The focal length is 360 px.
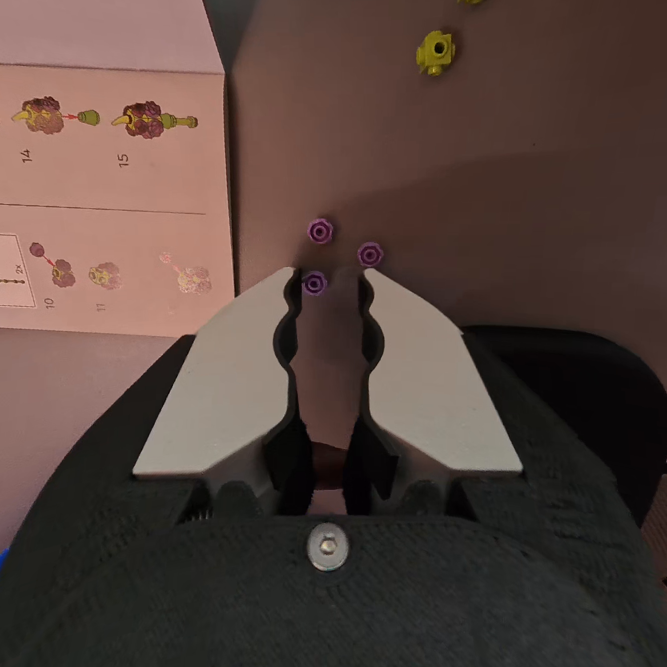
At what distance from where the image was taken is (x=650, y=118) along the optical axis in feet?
0.39

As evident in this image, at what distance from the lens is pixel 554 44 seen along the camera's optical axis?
0.362 feet

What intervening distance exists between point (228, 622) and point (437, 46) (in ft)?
0.49

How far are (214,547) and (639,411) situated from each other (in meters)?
0.17

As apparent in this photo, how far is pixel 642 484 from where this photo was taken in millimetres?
160

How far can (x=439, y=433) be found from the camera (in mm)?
71

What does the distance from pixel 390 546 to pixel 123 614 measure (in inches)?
1.34

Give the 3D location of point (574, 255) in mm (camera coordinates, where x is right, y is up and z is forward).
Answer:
(94, 32, 138)

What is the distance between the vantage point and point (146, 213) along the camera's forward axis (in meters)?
0.13

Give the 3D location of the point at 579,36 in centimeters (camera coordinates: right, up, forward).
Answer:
(8.1, 9.9, 10.9)

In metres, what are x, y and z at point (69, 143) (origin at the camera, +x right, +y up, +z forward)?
(-0.097, 0.071, 0.125)

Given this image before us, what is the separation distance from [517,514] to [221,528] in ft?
0.15

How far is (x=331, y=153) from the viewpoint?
0.13 m

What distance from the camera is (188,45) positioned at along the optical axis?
0.337 ft

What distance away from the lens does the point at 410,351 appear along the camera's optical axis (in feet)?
0.29

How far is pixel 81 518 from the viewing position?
0.06m
